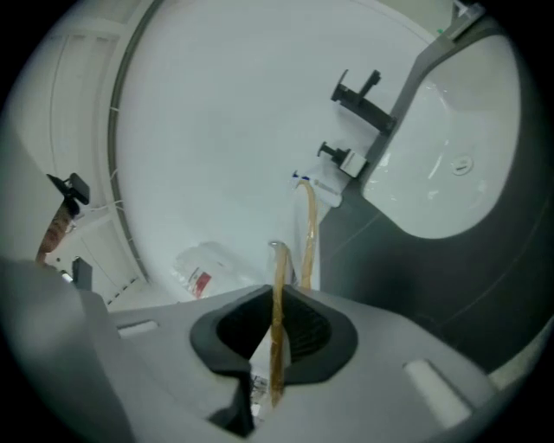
depth at pixel (303,146): 392 millimetres
depth to pixel (268,140): 407 millimetres
more distant of pixel (290,114) / pixel (180,259): Pixel (180,259)
larger camera distance pixel (207,259) or pixel (348,138): Pixel (207,259)
